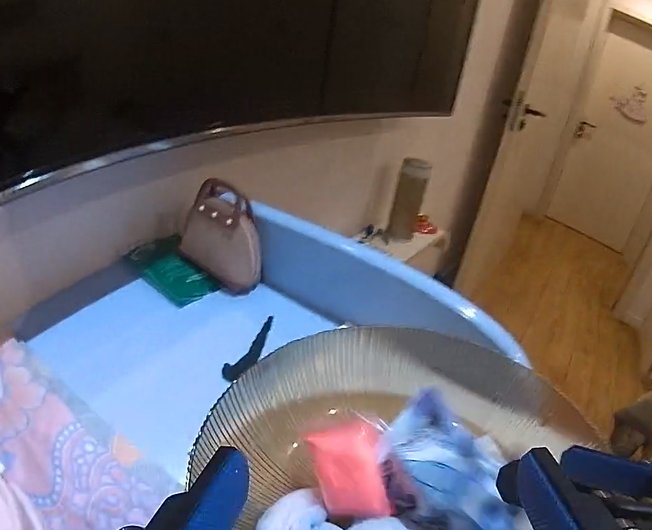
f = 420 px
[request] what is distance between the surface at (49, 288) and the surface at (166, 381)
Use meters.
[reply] It's about 0.202 m.
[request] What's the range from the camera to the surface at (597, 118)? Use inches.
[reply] Estimated at 115.9 in.
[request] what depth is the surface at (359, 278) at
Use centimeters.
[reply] 41.5 cm from the camera.
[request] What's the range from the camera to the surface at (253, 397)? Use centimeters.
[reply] Approximately 25.7 cm.
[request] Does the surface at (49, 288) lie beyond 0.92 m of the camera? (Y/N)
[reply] N.
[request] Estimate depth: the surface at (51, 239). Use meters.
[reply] Roughly 0.384 m.
